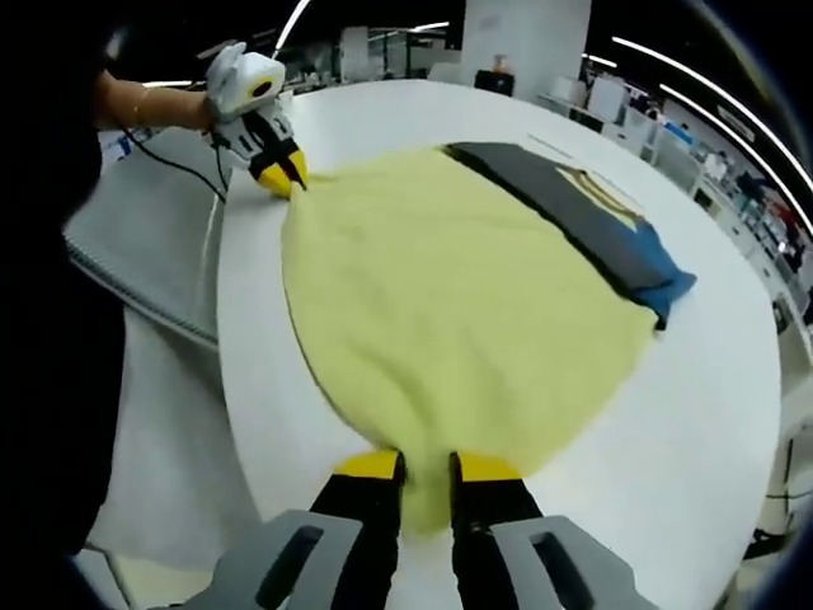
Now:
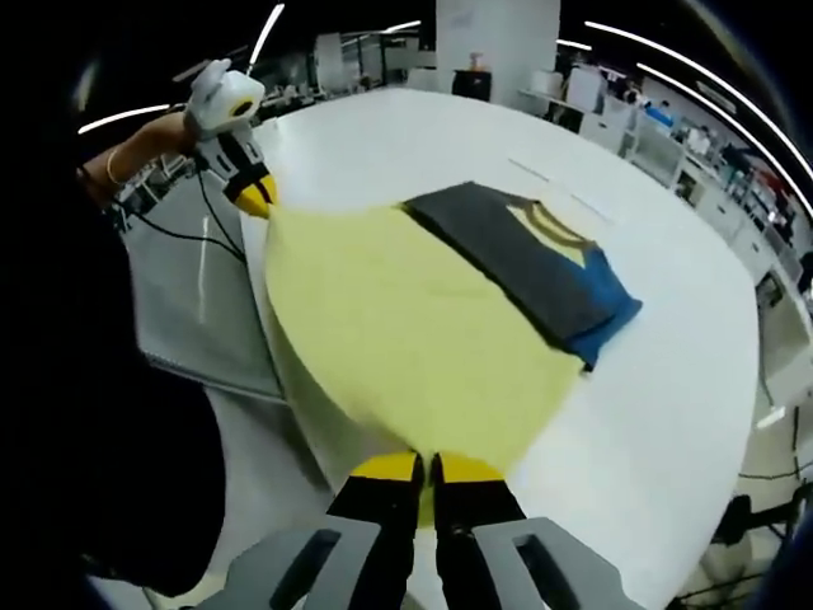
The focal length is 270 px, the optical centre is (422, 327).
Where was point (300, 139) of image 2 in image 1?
[322, 113]
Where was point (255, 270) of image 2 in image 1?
[238, 209]
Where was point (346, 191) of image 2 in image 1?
[354, 145]
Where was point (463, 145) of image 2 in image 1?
[485, 123]
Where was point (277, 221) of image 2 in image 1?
moved
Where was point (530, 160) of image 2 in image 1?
[556, 143]
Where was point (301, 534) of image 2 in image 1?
on the gripper
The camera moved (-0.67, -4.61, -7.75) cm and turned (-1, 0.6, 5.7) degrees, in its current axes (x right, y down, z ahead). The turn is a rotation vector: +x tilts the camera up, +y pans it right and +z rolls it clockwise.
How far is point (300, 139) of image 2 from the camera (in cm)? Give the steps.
Same point in image 1: (322, 113)
Lens distortion: too large to triangulate
Estimated depth ~ 68.9 cm
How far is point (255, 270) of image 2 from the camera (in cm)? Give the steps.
Same point in image 1: (238, 209)
Lens distortion: too large to triangulate
Estimated depth ~ 32.8 cm
